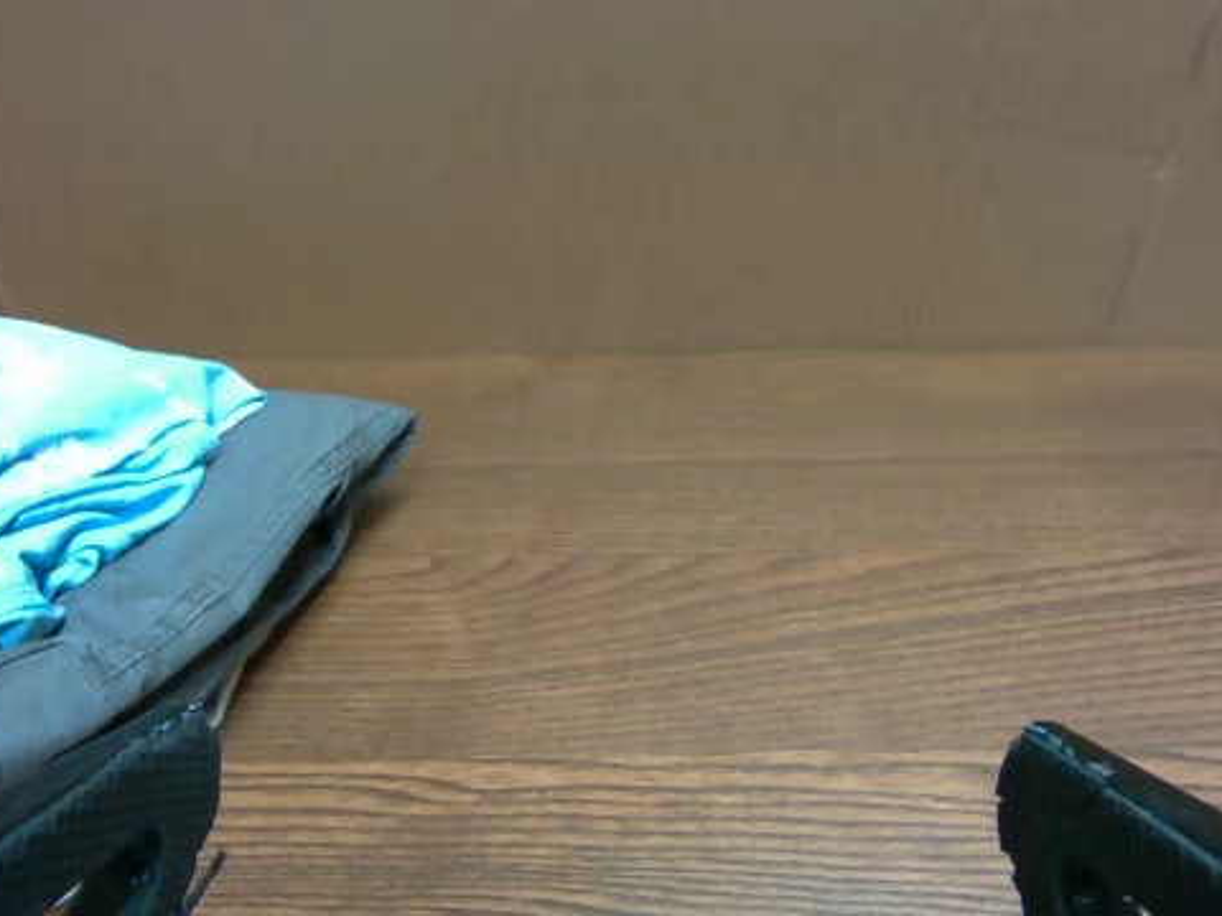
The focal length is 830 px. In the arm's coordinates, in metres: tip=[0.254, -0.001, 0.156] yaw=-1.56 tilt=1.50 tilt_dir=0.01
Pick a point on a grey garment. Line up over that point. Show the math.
Grey garment: at (187, 601)
Spot straight below the gripper: below the image
Error right in the image ≈ -0.150 m
Error up in the image ≈ 0.158 m
Image right, in the arm's axes = (cos(yaw), sin(yaw)) = (cos(-1.56), sin(-1.56)) = (0.011, -1.000)
Image up, in the arm's axes = (-sin(yaw), cos(yaw)) = (1.000, 0.011)
Move = error right × image right + error up × image up = -0.150 × (0.011, -1.000) + 0.158 × (1.000, 0.011) = (0.156, 0.152) m
Goal = tip + move = (0.254, -0.001) + (0.156, 0.152) = (0.410, 0.151) m
Length of the move = √(0.156² + 0.152²) = 0.218 m
Lined up before moving (within 0.02 m)? 0.218 ≥ 0.02, so no
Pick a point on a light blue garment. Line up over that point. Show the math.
Light blue garment: at (6, 446)
Spot straight below the gripper: below the image
Error right in the image ≈ -0.230 m
Error up in the image ≈ 0.203 m
Image right, in the arm's axes = (cos(yaw), sin(yaw)) = (cos(-1.56), sin(-1.56)) = (0.011, -1.000)
Image up, in the arm's axes = (-sin(yaw), cos(yaw)) = (1.000, 0.011)
Move = error right × image right + error up × image up = -0.230 × (0.011, -1.000) + 0.203 × (1.000, 0.011) = (0.200, 0.232) m
Goal = tip + move = (0.254, -0.001) + (0.200, 0.232) = (0.454, 0.231) m
Length of the move = √(0.200² + 0.232²) = 0.306 m
Lined up before moving (within 0.02 m)? 0.306 ≥ 0.02, so no
